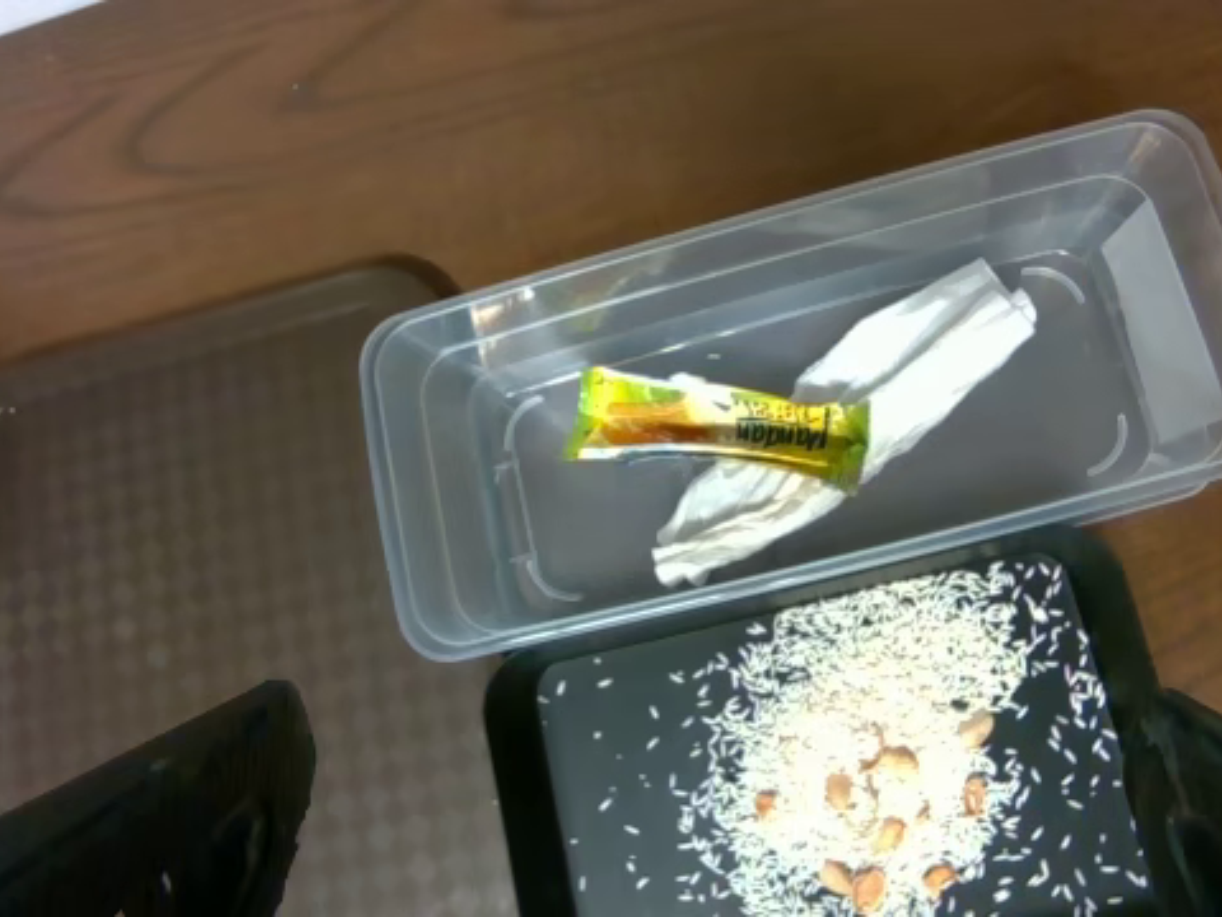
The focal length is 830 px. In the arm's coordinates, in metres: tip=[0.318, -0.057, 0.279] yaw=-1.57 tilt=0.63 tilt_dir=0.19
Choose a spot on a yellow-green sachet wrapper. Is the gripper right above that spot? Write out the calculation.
Yellow-green sachet wrapper: at (691, 416)
Going straight down, the gripper lands at: (799, 653)
Offset right in the picture ~ -0.045 m
Offset up in the picture ~ 0.103 m
Picture right, in the arm's axes = (cos(yaw), sin(yaw)) = (cos(-1.57), sin(-1.57)) = (0.001, -1.000)
Picture up, in the arm's axes = (-sin(yaw), cos(yaw)) = (1.000, 0.001)
Move = offset right * picture right + offset up * picture up = -0.045 * (0.001, -1.000) + 0.103 * (1.000, 0.001) = (0.103, 0.045) m
Goal = tip + move = (0.318, -0.057) + (0.103, 0.045) = (0.421, -0.012) m
Length of the move = sqrt(0.103**2 + 0.045**2) = 0.112 m
Lined up (within 0.02 m)? 0.112 >= 0.02, so no
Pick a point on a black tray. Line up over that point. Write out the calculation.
Black tray: at (566, 767)
Going straight down, the gripper lands at: (799, 653)
Offset right in the picture ~ -0.107 m
Offset up in the picture ~ -0.053 m
Picture right, in the arm's axes = (cos(yaw), sin(yaw)) = (cos(-1.57), sin(-1.57)) = (0.001, -1.000)
Picture up, in the arm's axes = (-sin(yaw), cos(yaw)) = (1.000, 0.001)
Move = offset right * picture right + offset up * picture up = -0.107 * (0.001, -1.000) + (-0.053) * (1.000, 0.001) = (-0.053, 0.107) m
Goal = tip + move = (0.318, -0.057) + (-0.053, 0.107) = (0.265, 0.050) m
Length of the move = sqrt((-0.053)**2 + 0.107**2) = 0.119 m
Already lined up (within 0.02 m)? 0.119 >= 0.02, so no
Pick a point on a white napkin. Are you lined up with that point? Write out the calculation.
White napkin: at (922, 352)
Going straight down, the gripper lands at: (799, 653)
Offset right in the picture ~ 0.057 m
Offset up in the picture ~ 0.130 m
Picture right, in the arm's axes = (cos(yaw), sin(yaw)) = (cos(-1.57), sin(-1.57)) = (0.001, -1.000)
Picture up, in the arm's axes = (-sin(yaw), cos(yaw)) = (1.000, 0.001)
Move = offset right * picture right + offset up * picture up = 0.057 * (0.001, -1.000) + 0.130 * (1.000, 0.001) = (0.130, -0.057) m
Goal = tip + move = (0.318, -0.057) + (0.130, -0.057) = (0.448, -0.114) m
Length of the move = sqrt(0.130**2 + (-0.057)**2) = 0.142 m
Lined up (within 0.02 m)? 0.142 >= 0.02, so no
